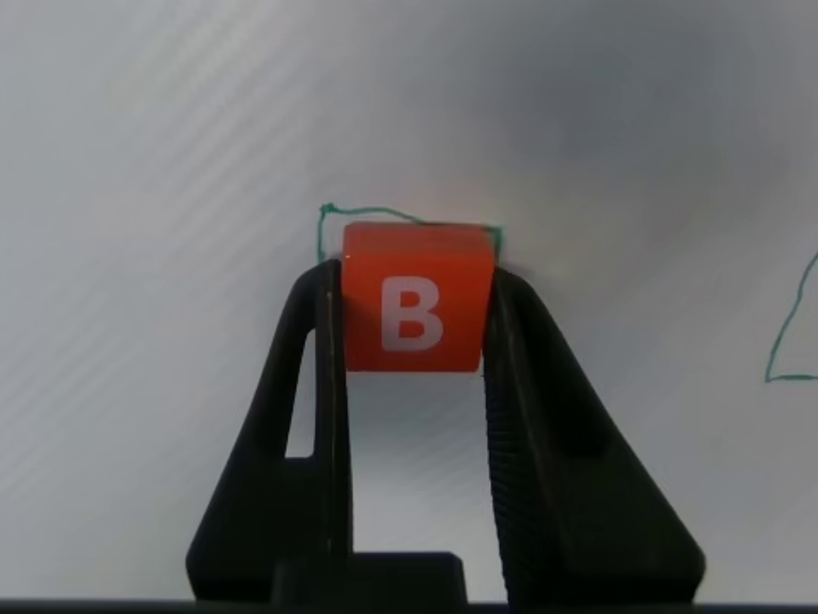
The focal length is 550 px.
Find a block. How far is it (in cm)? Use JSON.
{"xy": [418, 265], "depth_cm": 10.7}
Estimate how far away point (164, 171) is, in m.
0.116
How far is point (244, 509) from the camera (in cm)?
7.1
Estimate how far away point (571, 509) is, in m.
0.068
